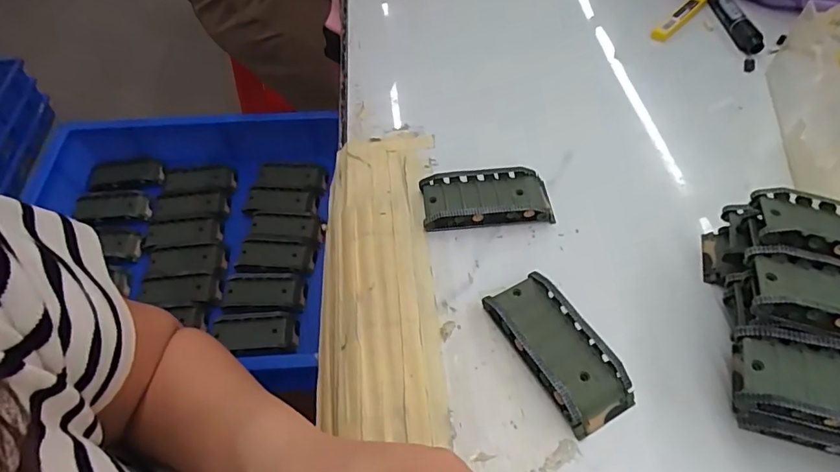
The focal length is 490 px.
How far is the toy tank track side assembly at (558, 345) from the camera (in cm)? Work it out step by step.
Edges: (515, 284), (611, 420)
True size ≈ 10.2 cm
Size in the image = √((611 - 515)² + (420 - 284)²) = 166 px
Depth = focal length · true size / size in the image = 490 · 10.2 / 166 = 30.1 cm
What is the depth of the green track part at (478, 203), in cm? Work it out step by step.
Edges: (424, 203), (548, 194)
True size ≈ 9.4 cm
Size in the image = √((548 - 424)² + (203 - 194)²) = 124 px
Depth = focal length · true size / size in the image = 490 · 9.4 / 124 = 37.1 cm
